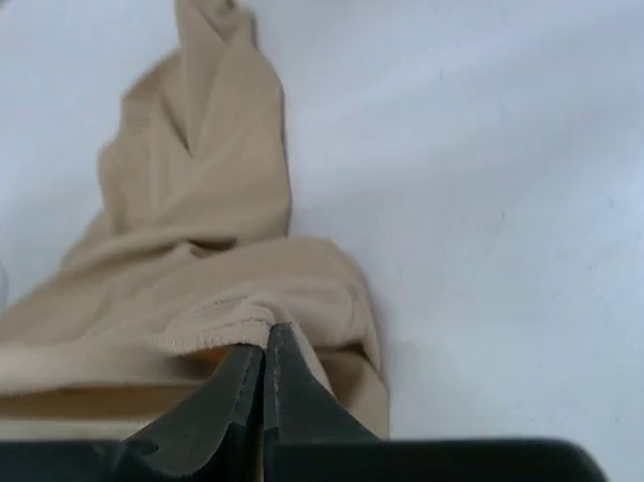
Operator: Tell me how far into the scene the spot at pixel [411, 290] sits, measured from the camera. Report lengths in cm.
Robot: The camera's distance to the spot at pixel [411, 290] comes out to 32.0cm.
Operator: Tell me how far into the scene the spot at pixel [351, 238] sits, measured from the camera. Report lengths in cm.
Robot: The camera's distance to the spot at pixel [351, 238] comes out to 34.8cm.
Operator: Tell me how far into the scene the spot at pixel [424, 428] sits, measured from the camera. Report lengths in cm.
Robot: The camera's distance to the spot at pixel [424, 428] comes out to 30.3cm.
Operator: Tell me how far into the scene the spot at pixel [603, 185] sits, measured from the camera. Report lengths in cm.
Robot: The camera's distance to the spot at pixel [603, 185] comes out to 27.3cm.
